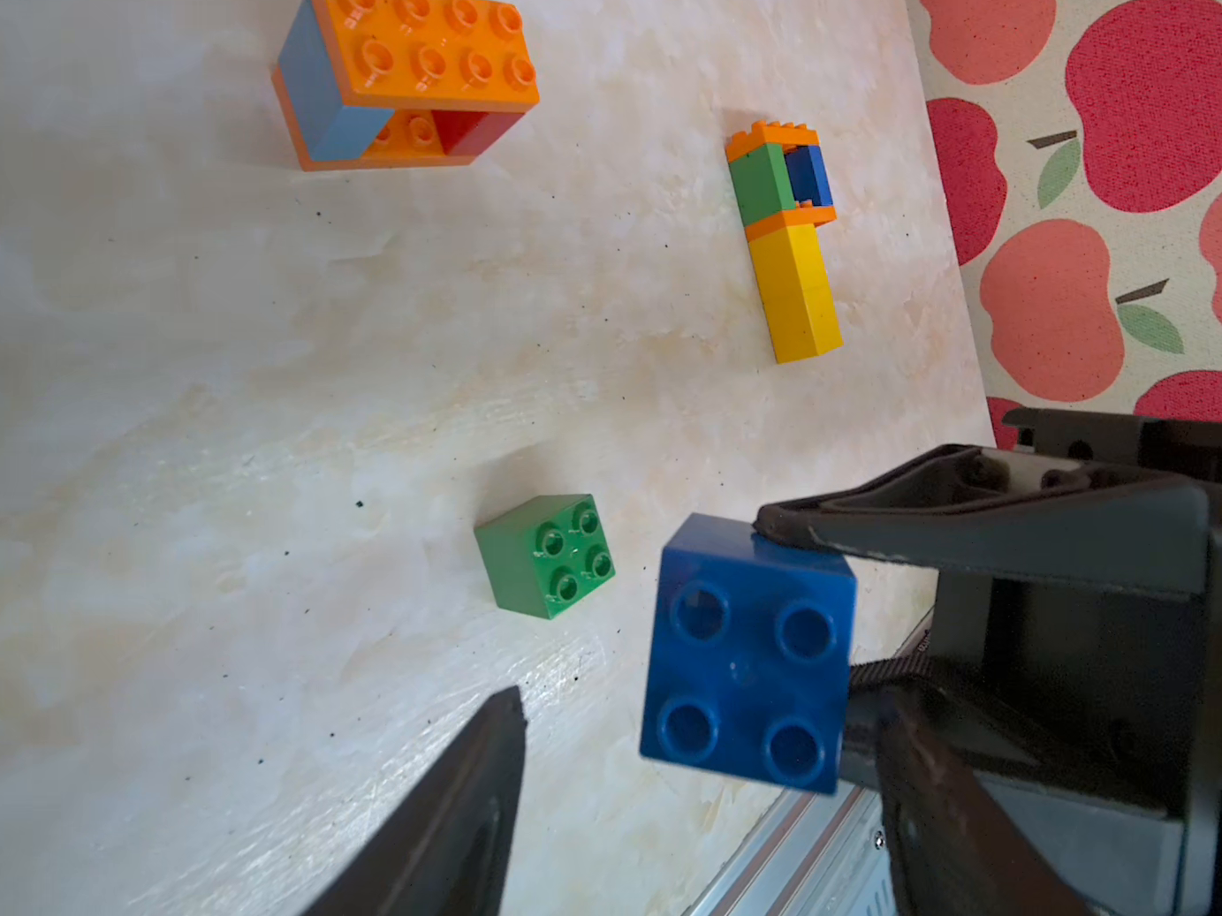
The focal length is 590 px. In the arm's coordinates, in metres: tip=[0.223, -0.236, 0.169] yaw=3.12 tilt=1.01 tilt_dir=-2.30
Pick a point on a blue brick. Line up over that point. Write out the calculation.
Blue brick: at (749, 657)
Spot straight below the gripper: (700, 713)
Gap right in the picture ~ 0.001 m
Gap up in the picture ~ 0.009 m
Picture right, in the arm's axes = (cos(yaw), sin(yaw)) = (cos(3.12), sin(3.12)) = (-1.000, 0.022)
Picture up, in the arm's axes = (-sin(yaw), cos(yaw)) = (-0.022, -1.000)
Move = gap right * picture right + gap up * picture up = 0.001 * (-1.000, 0.022) + 0.009 * (-0.022, -1.000) = (-0.001, -0.009) m
New position = tip + move = (0.223, -0.236) + (-0.001, -0.009) = (0.222, -0.245) m
Distance to move = sqrt((-0.001)**2 + (-0.009)**2) = 0.009 m
Lined up before moving (within 0.02 m)? 0.009 < 0.02, so yes
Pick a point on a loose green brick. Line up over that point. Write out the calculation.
Loose green brick: at (548, 555)
Spot straight below the gripper: (700, 713)
Gap right in the picture ~ 0.043 m, after correcting for the viewing angle (in raw pixels, the point is left of the landing spot)
Gap up in the picture ~ 0.019 m
Picture right, in the arm's axes = (cos(yaw), sin(yaw)) = (cos(3.12), sin(3.12)) = (-1.000, 0.022)
Picture up, in the arm's axes = (-sin(yaw), cos(yaw)) = (-0.022, -1.000)
Move = gap right * picture right + gap up * picture up = 0.043 * (-1.000, 0.022) + 0.019 * (-0.022, -1.000) = (-0.043, -0.018) m
New position = tip + move = (0.223, -0.236) + (-0.043, -0.018) = (0.180, -0.254) m
Distance to move = sqrt((-0.043)**2 + (-0.018)**2) = 0.047 m
Lined up before moving (within 0.02 m)? 0.047 >= 0.02, so no
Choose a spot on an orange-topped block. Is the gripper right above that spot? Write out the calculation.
Orange-topped block: at (404, 65)
Spot straight below the gripper: (700, 713)
Gap right in the picture ~ -0.026 m
Gap up in the picture ~ 0.153 m
Picture right, in the arm's axes = (cos(yaw), sin(yaw)) = (cos(3.12), sin(3.12)) = (-1.000, 0.022)
Picture up, in the arm's axes = (-sin(yaw), cos(yaw)) = (-0.022, -1.000)
Move = gap right * picture right + gap up * picture up = -0.026 * (-1.000, 0.022) + 0.153 * (-0.022, -1.000) = (0.023, -0.154) m
New position = tip + move = (0.223, -0.236) + (0.023, -0.154) = (0.246, -0.390) m
Distance to move = sqrt(0.023**2 + (-0.154)**2) = 0.156 m
Lined up (within 0.02 m)? 0.156 >= 0.02, so no
